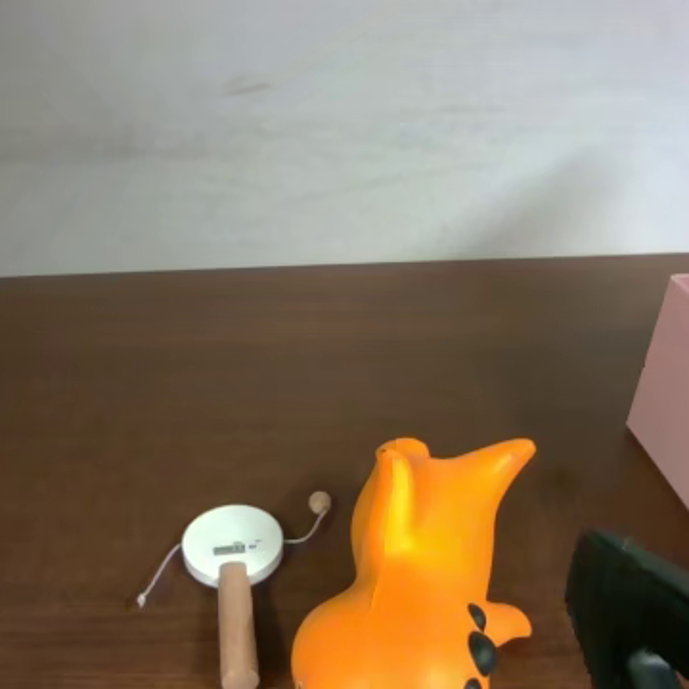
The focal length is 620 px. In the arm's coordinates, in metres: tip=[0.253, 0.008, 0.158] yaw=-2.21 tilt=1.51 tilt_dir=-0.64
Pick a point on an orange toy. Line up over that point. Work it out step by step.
Orange toy: pixel (412, 632)
Where the gripper would land: below the picture
Gap right in the picture ≈ 0.041 m
Gap up in the picture ≈ 0.065 m
Picture right, in the arm's axes = (cos(yaw), sin(yaw)) = (cos(-2.21), sin(-2.21)) = (-0.597, -0.803)
Picture up, in the arm's axes = (-sin(yaw), cos(yaw)) = (0.803, -0.597)
Move = gap right · picture right + gap up · picture up = 0.041 · (-0.597, -0.803) + 0.065 · (0.803, -0.597) = (0.028, -0.072) m
Goal = tip + move = (0.253, 0.008) + (0.028, -0.072) = (0.281, -0.064) m
Distance to move = √(0.028² + (-0.072)²) = 0.077 m
Lined up to begin with (within 0.02 m)? 0.077 ≥ 0.02, so no
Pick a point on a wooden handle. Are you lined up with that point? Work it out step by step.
Wooden handle: pixel (236, 634)
Where the gripper would land: below the picture
Gap right in the picture ≈ -0.023 m
Gap up in the picture ≈ 0.098 m
Picture right, in the arm's axes = (cos(yaw), sin(yaw)) = (cos(-2.21), sin(-2.21)) = (-0.597, -0.803)
Picture up, in the arm's axes = (-sin(yaw), cos(yaw)) = (0.803, -0.597)
Move = gap right · picture right + gap up · picture up = -0.023 · (-0.597, -0.803) + 0.098 · (0.803, -0.597) = (0.092, -0.040) m
Goal = tip + move = (0.253, 0.008) + (0.092, -0.040) = (0.345, -0.032) m
Distance to move = √(0.092² + (-0.040)²) = 0.100 m
Lined up (within 0.02 m)? 0.100 ≥ 0.02, so no
